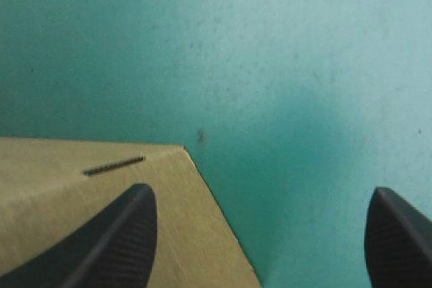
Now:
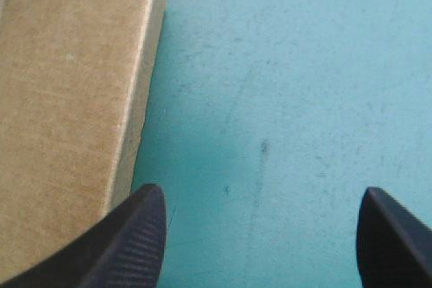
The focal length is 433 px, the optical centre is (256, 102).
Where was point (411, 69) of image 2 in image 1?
[361, 27]
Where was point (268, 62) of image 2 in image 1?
[191, 45]
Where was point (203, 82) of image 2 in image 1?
[126, 77]
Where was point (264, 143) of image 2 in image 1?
[198, 133]
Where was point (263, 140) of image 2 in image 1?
[197, 130]
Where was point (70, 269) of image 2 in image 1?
on the gripper
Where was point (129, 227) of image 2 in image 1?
on the gripper
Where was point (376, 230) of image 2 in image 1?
on the gripper
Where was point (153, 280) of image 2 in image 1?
on the gripper
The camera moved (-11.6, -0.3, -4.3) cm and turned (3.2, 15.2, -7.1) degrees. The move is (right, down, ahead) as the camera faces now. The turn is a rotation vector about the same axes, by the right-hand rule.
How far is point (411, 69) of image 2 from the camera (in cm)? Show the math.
Match in image 1: (361, 27)
Lens distortion: small
Without the rotation = (361, 27) rotated by (-3.2, -15.2, 7.1) degrees = (251, 60)
Parallax in x = 251 − 411 = -160 px
Pixels from centre = 251 − 256 = -5 px
Depth = (focal length × move right − pixels from centre × move ahead) ÷ parallax = (433 × (-11.6) − (-5) × (-4.3)) ÷ (-160) = (-5022.8 − 21.5) ÷ (-160) = -5044.3 ÷ (-160) = 31.5 cm
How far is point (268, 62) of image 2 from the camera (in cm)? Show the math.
Match in image 1: (191, 45)
Lens distortion: small
Without the rotation = (191, 45) rotated by (-3.2, -15.2, 7.1) degrees = (74, 50)
Parallax in x = 74 − 268 = -194 px
Pixels from centre = 74 − 256 = -182 px
Depth = (focal length × move right − pixels from centre × move ahead) ÷ parallax = (433 × (-11.6) − (-182) × (-4.3)) ÷ (-194) = (-5022.8 − 782.6) ÷ (-194) = -5805.4 ÷ (-194) = 29.9 cm
